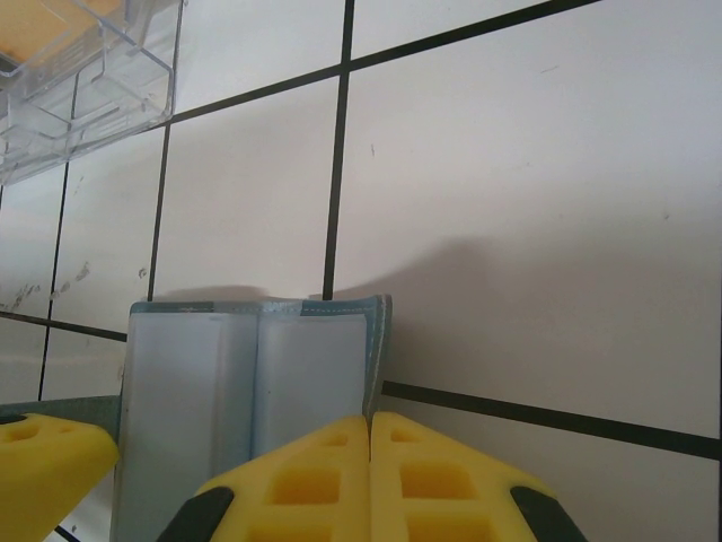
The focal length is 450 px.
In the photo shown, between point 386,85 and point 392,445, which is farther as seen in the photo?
point 386,85

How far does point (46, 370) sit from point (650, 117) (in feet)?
0.97

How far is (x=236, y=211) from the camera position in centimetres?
16.9

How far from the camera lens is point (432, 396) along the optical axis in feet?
0.39

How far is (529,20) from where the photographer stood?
11.3 centimetres

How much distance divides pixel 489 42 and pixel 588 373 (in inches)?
3.46

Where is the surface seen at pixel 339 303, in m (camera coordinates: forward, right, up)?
(0.129, -0.006, -0.008)

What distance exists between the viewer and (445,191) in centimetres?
12.2

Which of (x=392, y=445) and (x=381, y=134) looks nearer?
(x=392, y=445)

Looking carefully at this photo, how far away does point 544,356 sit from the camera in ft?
0.34

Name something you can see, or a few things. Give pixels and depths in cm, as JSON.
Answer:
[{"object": "orange-tan card", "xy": [40, 23], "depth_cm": 19.8}]

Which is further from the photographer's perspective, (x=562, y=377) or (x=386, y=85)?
(x=386, y=85)

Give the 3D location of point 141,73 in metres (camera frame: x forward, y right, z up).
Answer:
(0.208, -0.103, 0.095)

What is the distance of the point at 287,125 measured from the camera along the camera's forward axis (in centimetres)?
15.8

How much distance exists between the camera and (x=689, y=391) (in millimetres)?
88

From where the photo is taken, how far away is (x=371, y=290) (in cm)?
13.2

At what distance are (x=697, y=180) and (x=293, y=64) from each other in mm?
129
